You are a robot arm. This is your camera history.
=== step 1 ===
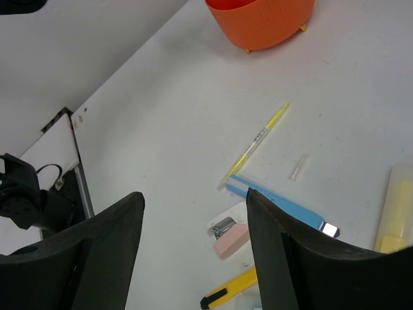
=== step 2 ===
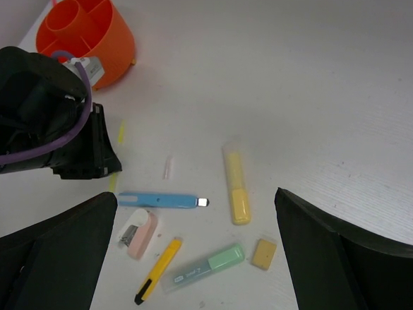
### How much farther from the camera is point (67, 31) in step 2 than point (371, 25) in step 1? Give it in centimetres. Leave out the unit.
5.9

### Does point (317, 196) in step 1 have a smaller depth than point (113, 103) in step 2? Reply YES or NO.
YES

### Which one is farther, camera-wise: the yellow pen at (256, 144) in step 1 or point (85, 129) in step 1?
point (85, 129) in step 1

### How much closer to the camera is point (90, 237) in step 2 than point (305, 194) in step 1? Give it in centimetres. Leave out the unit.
19.2

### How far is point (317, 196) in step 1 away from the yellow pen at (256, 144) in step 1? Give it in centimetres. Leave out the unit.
10.3

